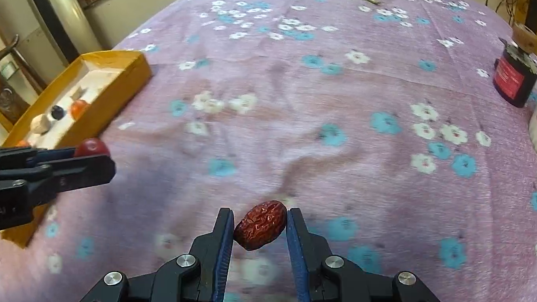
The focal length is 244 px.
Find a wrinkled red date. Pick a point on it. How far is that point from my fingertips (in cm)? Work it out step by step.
Where the fingertips would meet: at (259, 218), depth ≈ 12.9 cm
Wrinkled red date: at (261, 224), depth ≈ 11.4 cm
Forward = object depth − fingertip depth = 11.4 − 12.9 = -1.5 cm
Right of the fingertips ≈ 0.1 cm
Down from the fingertips ≈ -0.1 cm
Total distance = √(forward² + right² + down²) = √((-1.5)² + 0.1² + (-0.1)²) = 1.5 cm
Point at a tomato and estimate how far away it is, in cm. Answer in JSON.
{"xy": [92, 147], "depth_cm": 13.4}
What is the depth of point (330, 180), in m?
0.16
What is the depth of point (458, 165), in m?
0.14
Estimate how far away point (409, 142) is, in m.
0.17
